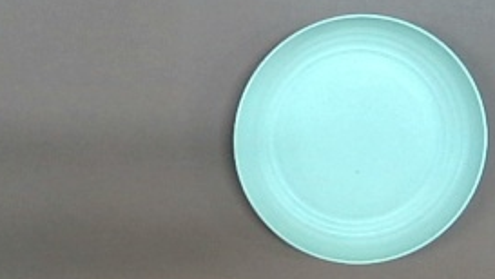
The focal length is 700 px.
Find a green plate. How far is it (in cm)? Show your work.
Location: (359, 138)
Edges: (232, 139), (488, 139)
Apparent size = 488 − 232 = 256 px
Real size ≈ 22.6 cm
Distance from the camera = focal length × real size ÷ apparent size = 700 × 22.6 ÷ 256 = 61.8 cm
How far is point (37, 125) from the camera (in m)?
0.66
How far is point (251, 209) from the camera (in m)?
0.66
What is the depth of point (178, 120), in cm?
64.8
